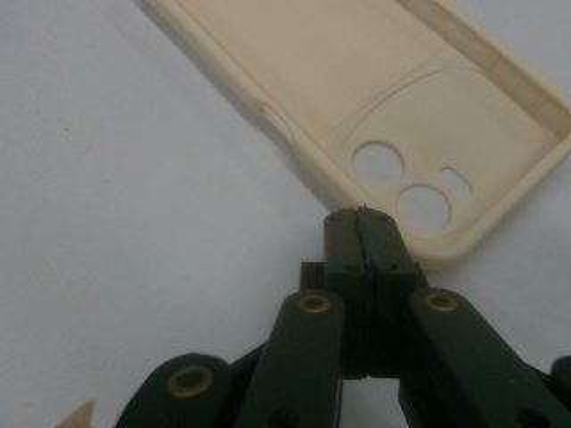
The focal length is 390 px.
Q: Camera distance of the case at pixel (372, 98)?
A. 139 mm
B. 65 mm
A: A. 139 mm
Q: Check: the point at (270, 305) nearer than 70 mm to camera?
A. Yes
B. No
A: B. No
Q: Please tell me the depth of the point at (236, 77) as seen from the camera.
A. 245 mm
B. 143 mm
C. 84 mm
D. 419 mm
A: B. 143 mm
